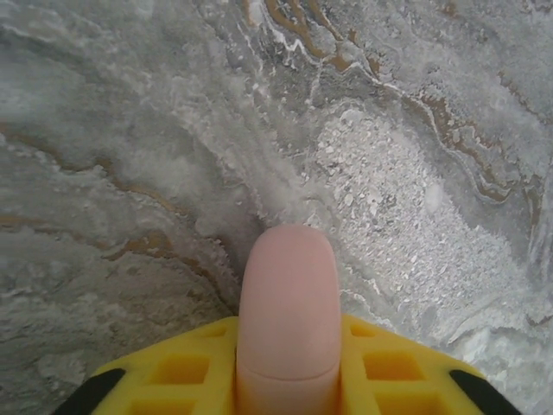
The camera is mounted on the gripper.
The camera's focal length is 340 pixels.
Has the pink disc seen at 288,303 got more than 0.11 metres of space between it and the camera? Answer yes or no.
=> no
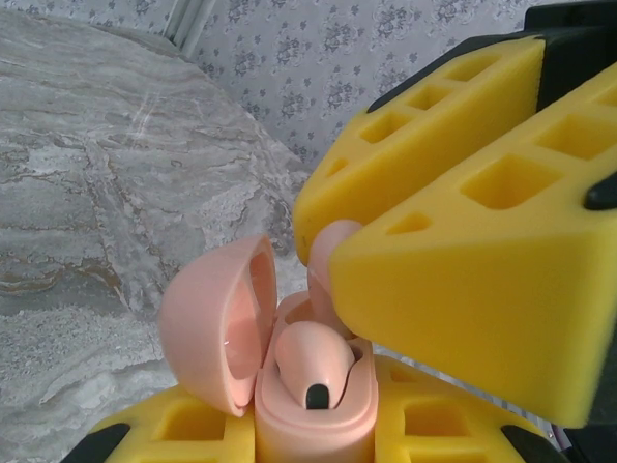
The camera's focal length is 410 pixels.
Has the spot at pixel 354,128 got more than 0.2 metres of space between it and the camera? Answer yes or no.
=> no
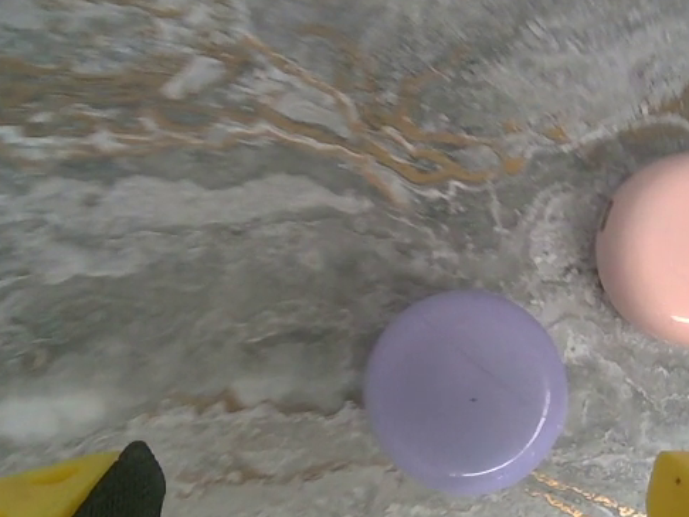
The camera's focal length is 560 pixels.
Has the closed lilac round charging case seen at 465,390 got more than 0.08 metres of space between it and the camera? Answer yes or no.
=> yes
